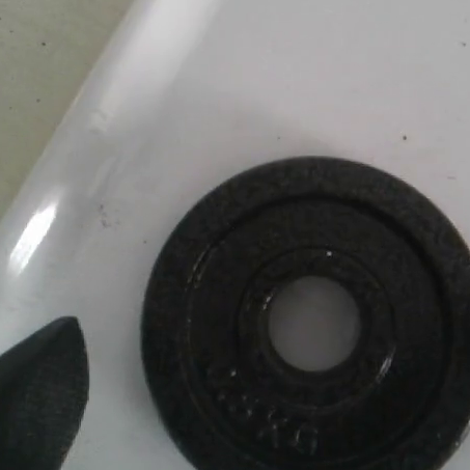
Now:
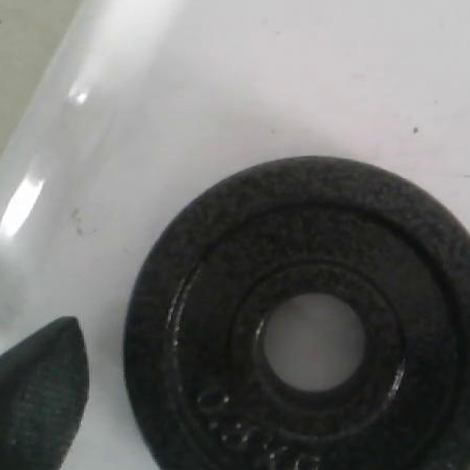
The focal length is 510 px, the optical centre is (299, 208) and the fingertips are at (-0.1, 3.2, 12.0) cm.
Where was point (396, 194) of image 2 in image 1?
[388, 188]
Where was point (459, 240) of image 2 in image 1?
[442, 228]
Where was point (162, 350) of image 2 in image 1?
[177, 324]
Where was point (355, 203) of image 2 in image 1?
[351, 196]
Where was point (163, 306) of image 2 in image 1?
[179, 285]
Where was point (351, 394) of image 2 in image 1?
[347, 368]
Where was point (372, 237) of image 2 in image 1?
[367, 226]
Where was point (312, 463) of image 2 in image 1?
[312, 434]
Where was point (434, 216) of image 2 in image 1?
[420, 207]
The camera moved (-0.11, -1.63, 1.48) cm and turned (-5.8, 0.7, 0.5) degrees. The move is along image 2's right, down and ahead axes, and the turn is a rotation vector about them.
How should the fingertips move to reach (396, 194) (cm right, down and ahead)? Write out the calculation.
Match in image 1: (388, 188)
Lens distortion: small
Corrected for the turn = (388, 188) rotated by (5.8, -0.7, -0.5) degrees = (382, 135)
Parallax in y = 135 - 194 = -59 px
Pixels from centre = 135 - 208 = -73 px
Depth = (focal length × move down - pixels from centre × move ahead) / parallax = (510 × (-1.63) - (-73) × 1.48) / (-59) = (-831.3 - (-108.04)) / (-59) = -723.26 / (-59) = 12.3 cm
Right of the camera = (x - centre x) × depth / focal length = (396 - 299) × 12.3 / 510 = 2.3 cm
Down from the camera = (y - centre y) × depth / focal length = (194 - 208) × 12.3 / 510 = -0.3 cm
Offset = (right, down, depth) - fingertips = (2.3, -0.3, 12.3) - (-0.1, 3.2, 12.0) = (2.4, -3.5, 0.3) cm
Between the fingers? no
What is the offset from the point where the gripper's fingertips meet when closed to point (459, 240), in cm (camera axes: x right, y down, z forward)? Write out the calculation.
Match in image 1: (442, 228)
Lens distortion: small
Corrected for the turn = (442, 228) rotated by (5.8, -0.7, -0.5) degrees = (435, 175)
Parallax in y = 175 - 240 = -65 px
Pixels from centre = 175 - 208 = -33 px
Depth = (focal length × move down - pixels from centre × move ahead) / parallax = (510 × (-1.63) - (-33) × 1.48) / (-65) = (-831.3 - (-48.84)) / (-65) = -782.46 / (-65) = 12.0 cm
Right of the camera = (x - centre x) × depth / focal length = (459 - 299) × 12.0 / 510 = 3.8 cm
Down from the camera = (y - centre y) × depth / focal length = (240 - 208) × 12.0 / 510 = 0.8 cm
Offset = (right, down, depth) - fingertips = (3.8, 0.8, 12.0) - (-0.1, 3.2, 12.0) = (3.9, -2.4, 0.0) cm
Between the fingers? no
